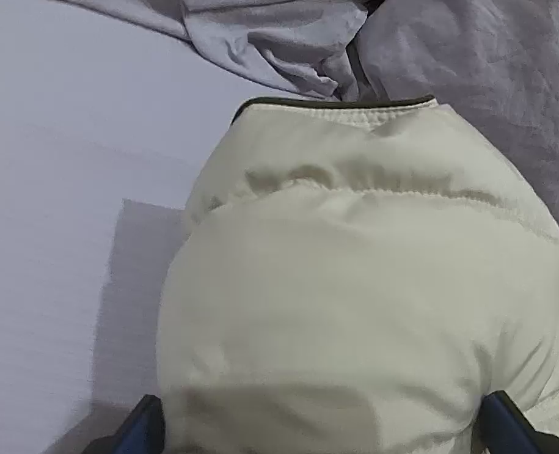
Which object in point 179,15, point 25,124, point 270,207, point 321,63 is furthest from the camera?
point 321,63

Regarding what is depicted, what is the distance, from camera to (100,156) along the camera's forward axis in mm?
149

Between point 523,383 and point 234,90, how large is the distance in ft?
0.773

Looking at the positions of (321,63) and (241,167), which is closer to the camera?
(241,167)

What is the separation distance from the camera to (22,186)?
0.123m

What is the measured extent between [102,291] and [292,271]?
7.5cm

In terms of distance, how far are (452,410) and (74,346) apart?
0.120m

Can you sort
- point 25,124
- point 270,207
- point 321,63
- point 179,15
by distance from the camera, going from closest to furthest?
point 270,207
point 25,124
point 179,15
point 321,63

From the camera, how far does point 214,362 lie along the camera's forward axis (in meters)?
0.089

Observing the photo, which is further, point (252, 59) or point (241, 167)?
point (252, 59)

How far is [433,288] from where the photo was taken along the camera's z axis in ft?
0.303

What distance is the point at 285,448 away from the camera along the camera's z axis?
0.252 feet

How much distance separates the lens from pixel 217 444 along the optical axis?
0.268 feet

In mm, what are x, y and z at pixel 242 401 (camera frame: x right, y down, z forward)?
(-10, 41, 83)

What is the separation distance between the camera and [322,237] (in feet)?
0.319

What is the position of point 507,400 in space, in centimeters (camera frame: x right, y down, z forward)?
(6.5, 4.8, 8.4)

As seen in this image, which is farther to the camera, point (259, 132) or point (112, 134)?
point (112, 134)

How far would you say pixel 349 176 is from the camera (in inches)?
4.41

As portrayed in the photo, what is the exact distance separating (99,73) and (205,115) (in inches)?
2.54

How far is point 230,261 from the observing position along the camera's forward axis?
3.98 inches

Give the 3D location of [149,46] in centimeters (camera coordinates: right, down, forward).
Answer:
(-8.6, -12.1, 21.7)

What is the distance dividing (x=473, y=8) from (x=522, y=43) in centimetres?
4.9

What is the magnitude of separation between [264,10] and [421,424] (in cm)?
28.5
